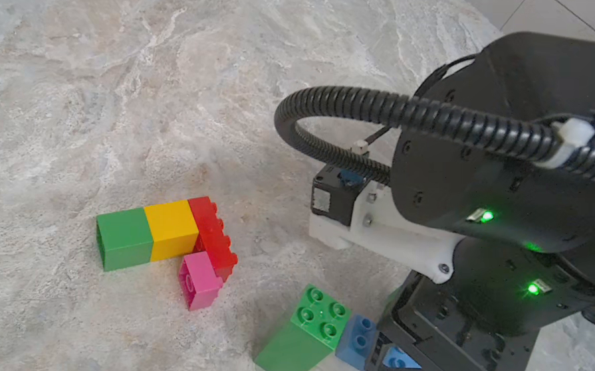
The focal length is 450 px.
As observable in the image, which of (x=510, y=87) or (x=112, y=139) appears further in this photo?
(x=112, y=139)

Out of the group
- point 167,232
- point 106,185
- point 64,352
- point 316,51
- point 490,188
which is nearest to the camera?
point 490,188

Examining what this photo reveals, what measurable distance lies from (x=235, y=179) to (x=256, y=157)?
0.04m

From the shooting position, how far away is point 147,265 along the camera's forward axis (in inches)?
13.15

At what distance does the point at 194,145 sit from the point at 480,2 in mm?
577

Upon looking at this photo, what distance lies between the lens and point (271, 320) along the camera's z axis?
1.141 feet

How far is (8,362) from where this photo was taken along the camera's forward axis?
9.96 inches

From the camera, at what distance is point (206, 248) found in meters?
0.33

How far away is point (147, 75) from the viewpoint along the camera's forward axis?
0.46 metres

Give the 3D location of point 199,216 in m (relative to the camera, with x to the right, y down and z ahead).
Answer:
(-0.080, 0.024, 0.348)

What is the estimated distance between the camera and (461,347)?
257 millimetres

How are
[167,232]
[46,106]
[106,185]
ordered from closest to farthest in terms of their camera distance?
[167,232] → [106,185] → [46,106]

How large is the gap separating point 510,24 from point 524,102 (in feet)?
2.29

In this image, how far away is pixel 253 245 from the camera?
0.38 meters

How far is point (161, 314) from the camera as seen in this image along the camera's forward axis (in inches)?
12.41

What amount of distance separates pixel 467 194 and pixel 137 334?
0.763 ft

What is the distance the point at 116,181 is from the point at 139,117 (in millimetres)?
78

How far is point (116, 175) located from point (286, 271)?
16.9 centimetres

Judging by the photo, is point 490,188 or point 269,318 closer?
point 490,188

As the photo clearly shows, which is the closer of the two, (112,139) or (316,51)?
(112,139)

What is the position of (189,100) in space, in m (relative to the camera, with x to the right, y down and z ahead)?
(-0.114, -0.082, 0.459)

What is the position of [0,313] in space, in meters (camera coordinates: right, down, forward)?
(-0.209, 0.084, 0.269)

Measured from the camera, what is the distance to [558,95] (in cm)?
16.2
